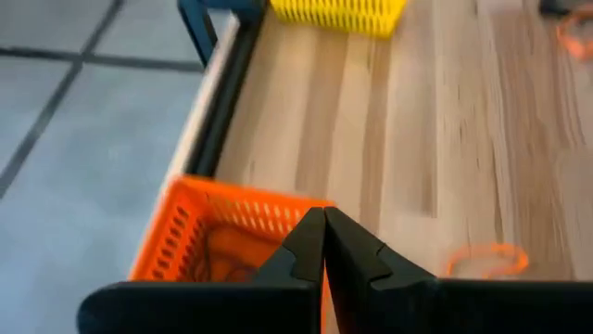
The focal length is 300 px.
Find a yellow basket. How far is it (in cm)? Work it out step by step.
Position in the image: (367, 17)
Edge pixels: (281, 18), (397, 18)
Size in pixels = 397 - 281 = 116 px
True size ≈ 12.6 cm
Depth = focal length × true size / size in pixels = 300 × 12.6 / 116 = 32.6 cm
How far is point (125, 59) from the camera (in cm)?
157.8
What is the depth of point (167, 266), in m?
0.194
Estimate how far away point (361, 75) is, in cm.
29.4
